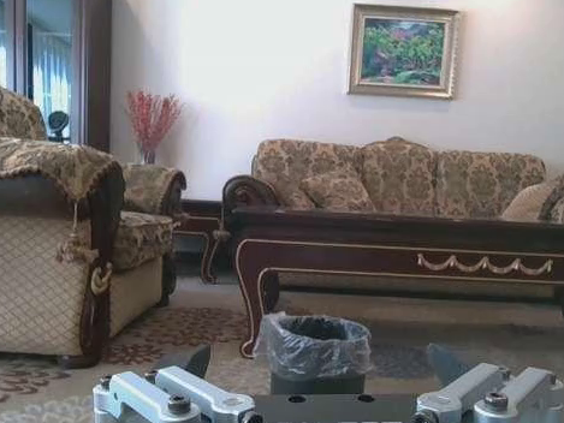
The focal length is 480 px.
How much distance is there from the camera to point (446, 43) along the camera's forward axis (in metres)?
3.595

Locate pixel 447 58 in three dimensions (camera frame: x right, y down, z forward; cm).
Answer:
(124.9, -114.8, 359.9)

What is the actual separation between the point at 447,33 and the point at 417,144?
2.948 ft

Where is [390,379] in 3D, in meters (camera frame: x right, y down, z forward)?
(0.342, 0.530, 1.452)

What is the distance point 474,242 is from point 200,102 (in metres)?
2.637

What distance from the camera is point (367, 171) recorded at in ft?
11.038

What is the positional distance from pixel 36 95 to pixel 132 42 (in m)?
0.814

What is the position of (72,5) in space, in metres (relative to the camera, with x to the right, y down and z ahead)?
(-1.392, -1.371, 3.293)

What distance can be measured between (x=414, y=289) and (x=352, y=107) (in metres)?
1.603

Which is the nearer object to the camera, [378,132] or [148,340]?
[148,340]

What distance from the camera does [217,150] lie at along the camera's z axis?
368.7cm

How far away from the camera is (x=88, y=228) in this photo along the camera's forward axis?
1.420 meters

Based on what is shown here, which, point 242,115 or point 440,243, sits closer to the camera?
point 440,243

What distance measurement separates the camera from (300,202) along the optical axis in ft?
9.485

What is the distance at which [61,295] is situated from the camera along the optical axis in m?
1.391

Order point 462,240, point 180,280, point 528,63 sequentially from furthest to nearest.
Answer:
1. point 528,63
2. point 180,280
3. point 462,240

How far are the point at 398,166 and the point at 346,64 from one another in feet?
2.947

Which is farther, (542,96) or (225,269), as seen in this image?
(542,96)

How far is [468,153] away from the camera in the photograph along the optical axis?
11.039 feet

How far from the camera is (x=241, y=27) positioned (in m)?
3.663

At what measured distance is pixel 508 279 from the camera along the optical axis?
155.8 centimetres

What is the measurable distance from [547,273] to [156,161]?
2.829m

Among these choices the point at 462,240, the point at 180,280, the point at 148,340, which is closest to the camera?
the point at 462,240
